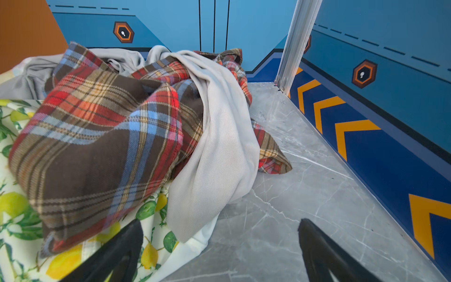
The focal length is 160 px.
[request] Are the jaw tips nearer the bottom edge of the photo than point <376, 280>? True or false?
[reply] False
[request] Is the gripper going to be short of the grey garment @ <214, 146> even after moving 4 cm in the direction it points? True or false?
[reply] True
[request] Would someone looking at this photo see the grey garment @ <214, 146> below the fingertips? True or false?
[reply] False
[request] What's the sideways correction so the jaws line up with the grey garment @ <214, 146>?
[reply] Left by 0.5 cm
